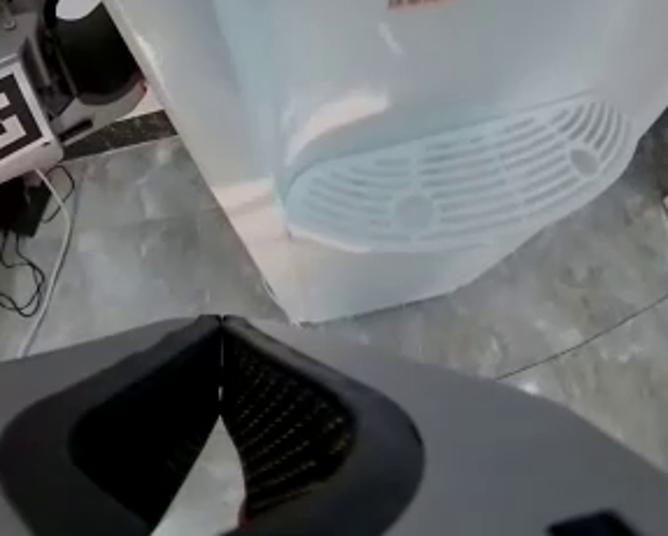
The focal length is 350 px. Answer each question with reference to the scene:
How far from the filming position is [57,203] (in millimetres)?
649

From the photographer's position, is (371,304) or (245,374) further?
(371,304)

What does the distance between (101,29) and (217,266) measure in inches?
20.74

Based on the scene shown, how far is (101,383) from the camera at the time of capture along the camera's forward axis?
6.9 cm

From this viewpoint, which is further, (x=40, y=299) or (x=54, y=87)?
(x=40, y=299)

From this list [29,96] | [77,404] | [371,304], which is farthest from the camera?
[371,304]

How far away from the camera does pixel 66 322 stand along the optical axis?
1.907 ft

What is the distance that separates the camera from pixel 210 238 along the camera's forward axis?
65.3 cm

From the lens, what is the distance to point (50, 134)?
124mm

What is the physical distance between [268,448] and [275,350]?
3.0cm

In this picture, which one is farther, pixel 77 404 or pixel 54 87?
pixel 54 87

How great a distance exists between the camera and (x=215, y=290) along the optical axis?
2.043ft

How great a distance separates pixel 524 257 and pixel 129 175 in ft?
2.722

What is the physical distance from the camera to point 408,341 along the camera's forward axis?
0.614 metres

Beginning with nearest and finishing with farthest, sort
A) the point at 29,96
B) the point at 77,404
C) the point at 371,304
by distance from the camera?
the point at 77,404
the point at 29,96
the point at 371,304

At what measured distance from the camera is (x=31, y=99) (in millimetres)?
104

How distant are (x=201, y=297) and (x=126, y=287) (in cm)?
15.3

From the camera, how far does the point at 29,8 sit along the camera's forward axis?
99 millimetres

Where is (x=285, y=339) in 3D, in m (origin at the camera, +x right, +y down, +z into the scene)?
(-0.014, 0.021, 0.108)

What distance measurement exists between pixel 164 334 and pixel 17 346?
748mm

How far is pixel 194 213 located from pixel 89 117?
539mm

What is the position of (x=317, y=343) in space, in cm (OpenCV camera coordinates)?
(-0.4, 2.2, 10.7)

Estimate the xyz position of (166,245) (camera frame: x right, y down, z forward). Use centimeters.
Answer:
(-32.2, -3.0, 64.2)
